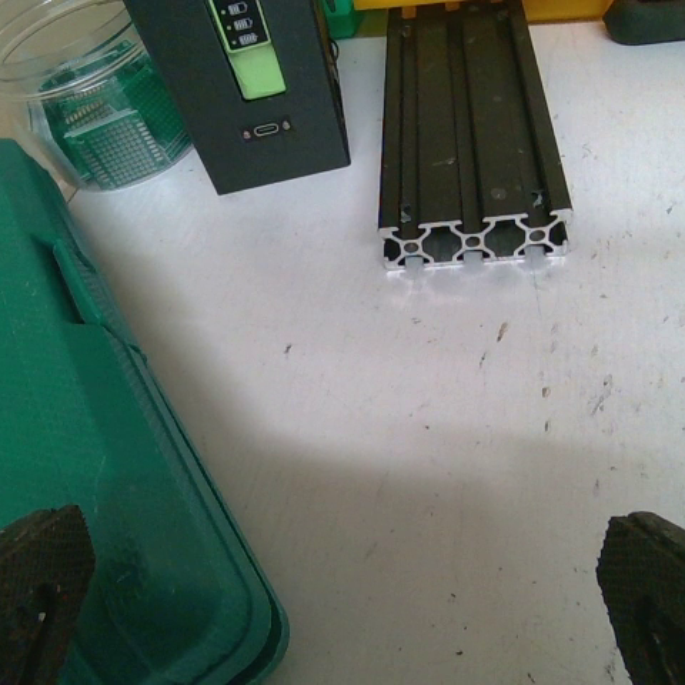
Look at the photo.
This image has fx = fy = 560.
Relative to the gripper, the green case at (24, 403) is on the left.
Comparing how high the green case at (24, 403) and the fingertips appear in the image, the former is higher.
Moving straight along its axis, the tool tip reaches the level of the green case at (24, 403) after 1.5 in.
